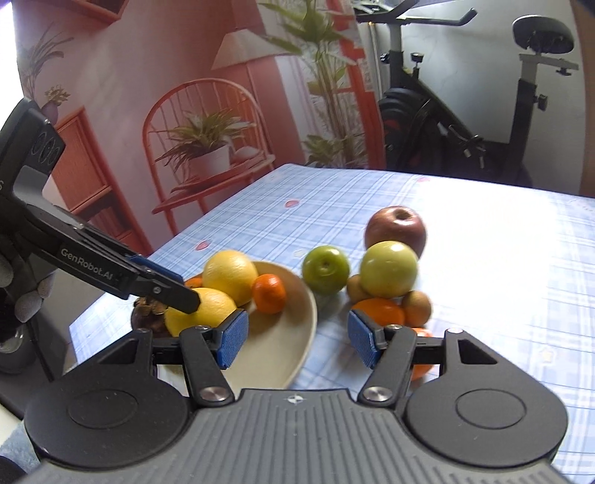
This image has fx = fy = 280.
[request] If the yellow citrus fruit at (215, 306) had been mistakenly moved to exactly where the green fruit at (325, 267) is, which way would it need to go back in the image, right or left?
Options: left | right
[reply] left
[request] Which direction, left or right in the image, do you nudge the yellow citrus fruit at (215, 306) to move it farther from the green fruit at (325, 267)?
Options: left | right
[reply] left
